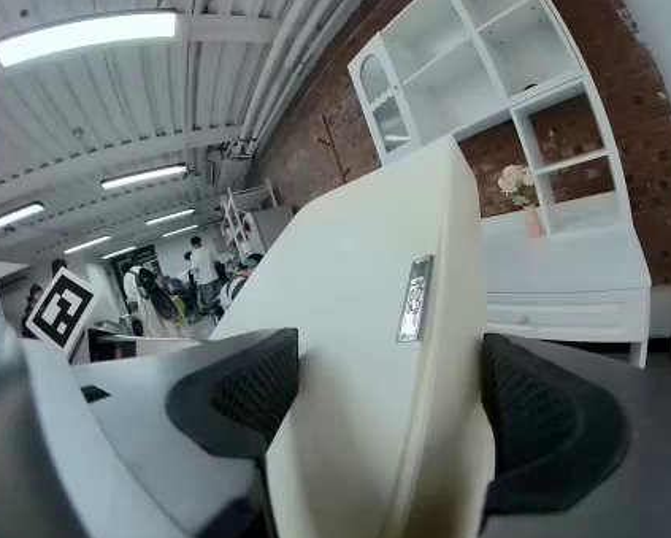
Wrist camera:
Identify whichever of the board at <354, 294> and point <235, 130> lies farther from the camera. point <235, 130>
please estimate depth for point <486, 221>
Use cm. 104.8 cm
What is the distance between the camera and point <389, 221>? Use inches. 4.7 in
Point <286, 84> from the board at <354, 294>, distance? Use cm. 264.5 cm
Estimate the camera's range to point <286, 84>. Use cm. 197.5 cm
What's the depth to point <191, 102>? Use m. 2.255 m
